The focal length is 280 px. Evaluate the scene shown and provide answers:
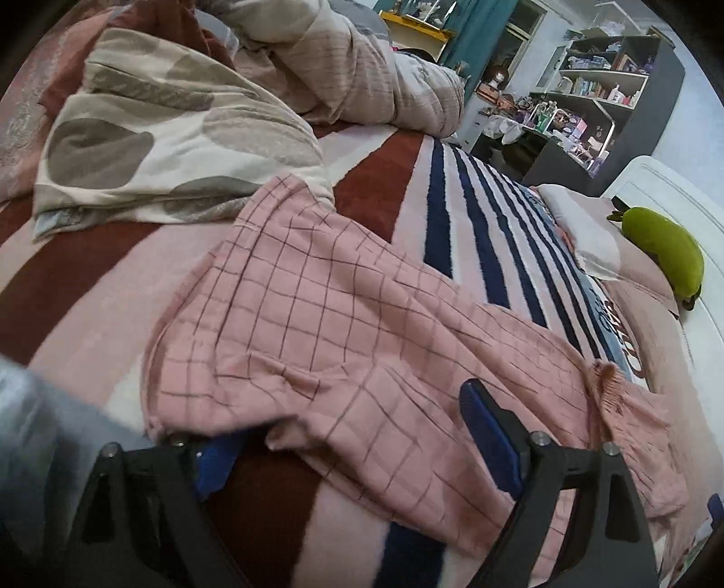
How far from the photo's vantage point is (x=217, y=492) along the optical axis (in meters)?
0.075

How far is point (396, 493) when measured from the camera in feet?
0.289

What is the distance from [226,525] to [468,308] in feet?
0.631

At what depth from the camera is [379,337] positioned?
136 millimetres

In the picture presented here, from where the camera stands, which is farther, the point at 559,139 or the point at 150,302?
the point at 559,139

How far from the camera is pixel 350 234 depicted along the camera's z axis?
186 millimetres

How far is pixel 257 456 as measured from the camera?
0.091m

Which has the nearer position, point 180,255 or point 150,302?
point 150,302

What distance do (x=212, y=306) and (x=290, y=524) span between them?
3.70 inches

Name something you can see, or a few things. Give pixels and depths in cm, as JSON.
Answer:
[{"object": "striped blanket", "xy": [471, 226], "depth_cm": 35.3}, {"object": "leaf-print pillow", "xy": [158, 130], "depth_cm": 14.2}]

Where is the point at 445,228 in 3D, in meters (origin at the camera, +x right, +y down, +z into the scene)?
(0.101, -0.090, 0.307)

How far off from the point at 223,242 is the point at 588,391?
12.61 inches

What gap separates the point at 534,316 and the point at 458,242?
0.121m

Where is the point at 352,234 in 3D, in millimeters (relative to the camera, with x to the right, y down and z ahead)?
(-5, -48, 187)

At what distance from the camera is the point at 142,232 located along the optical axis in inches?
5.34

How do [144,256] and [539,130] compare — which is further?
[539,130]

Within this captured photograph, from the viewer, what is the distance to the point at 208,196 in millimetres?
165

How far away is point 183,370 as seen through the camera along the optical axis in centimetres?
8.4
